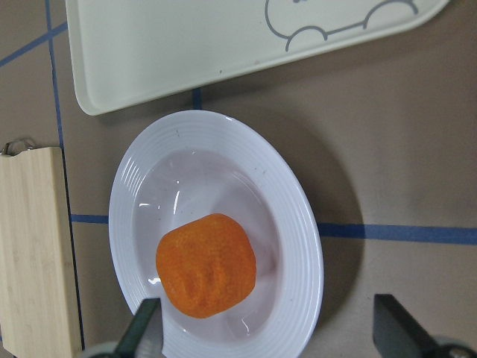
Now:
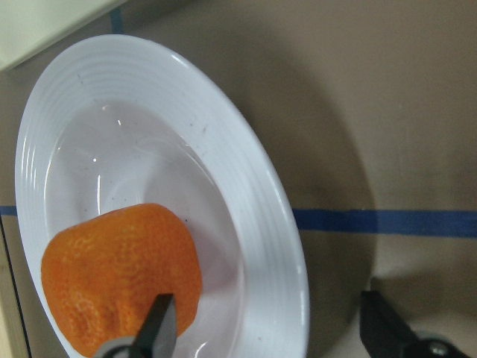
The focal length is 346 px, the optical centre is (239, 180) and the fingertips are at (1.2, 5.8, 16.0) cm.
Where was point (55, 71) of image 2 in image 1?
[158, 126]
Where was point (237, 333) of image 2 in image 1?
[277, 297]
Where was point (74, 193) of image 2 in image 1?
[154, 206]
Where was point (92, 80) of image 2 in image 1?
[186, 135]
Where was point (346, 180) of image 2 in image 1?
[346, 206]
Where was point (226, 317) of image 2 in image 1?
[268, 292]
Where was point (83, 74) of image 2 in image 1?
[180, 131]
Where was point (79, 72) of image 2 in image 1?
[177, 129]
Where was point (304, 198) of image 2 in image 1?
[320, 216]
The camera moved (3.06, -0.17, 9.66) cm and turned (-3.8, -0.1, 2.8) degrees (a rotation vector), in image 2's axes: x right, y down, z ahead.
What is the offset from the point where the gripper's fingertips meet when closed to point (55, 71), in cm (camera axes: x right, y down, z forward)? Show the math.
Match in image 1: (158, 126)
Lens distortion: small
Corrected for the turn = (158, 126) rotated by (3.8, 0.1, -2.8) degrees = (155, 106)
Disparity in x = 155 − 55 = 100 px
Pixels from centre = 155 − 239 = -84 px
Depth = (focal length × move right − pixels from centre × move ahead) ÷ disparity = (346 × 3.06 − (-84) × 9.66) ÷ 100 = (1058.76 − (-811.44)) ÷ 100 = 1870.2 ÷ 100 = 18.7 cm
Right of the camera = (x − centre x) × depth ÷ focal length = (55 − 239) × 18.7 ÷ 346 = -9.9 cm
Down from the camera = (y − centre y) × depth ÷ focal length = (71 − 180) × 18.7 ÷ 346 = -5.9 cm
From the fingertips = (right, down, depth) − fingertips = (-9.9, -5.9, 18.7) − (1.2, 5.8, 16.0) = (-11.1, -11.7, 2.7) cm
If I closed now, would that point be between the fingertips? no
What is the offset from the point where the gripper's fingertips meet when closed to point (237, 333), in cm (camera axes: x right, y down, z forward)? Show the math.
Match in image 1: (277, 297)
Lens distortion: small
Corrected for the turn = (277, 297) rotated by (3.8, 0.1, -2.8) degrees = (282, 270)
Disparity in y = 270 − 333 = -63 px
Pixels from centre = 270 − 180 = 90 px
Depth = (focal length × move down − pixels from centre × move ahead) ÷ disparity = (346 × (-0.17) − 90 × 9.66) ÷ (-63) = (-58.82 − 869.4) ÷ (-63) = -928.22 ÷ (-63) = 14.7 cm
Right of the camera = (x − centre x) × depth ÷ focal length = (237 − 239) × 14.7 ÷ 346 = -0.1 cm
Down from the camera = (y − centre y) × depth ÷ focal length = (333 − 180) × 14.7 ÷ 346 = 6.5 cm
From the fingertips = (right, down, depth) − fingertips = (-0.1, 6.5, 14.7) − (1.2, 5.8, 16.0) = (-1.3, 0.7, -1.3) cm
If I closed now, would that point be between the fingertips? yes
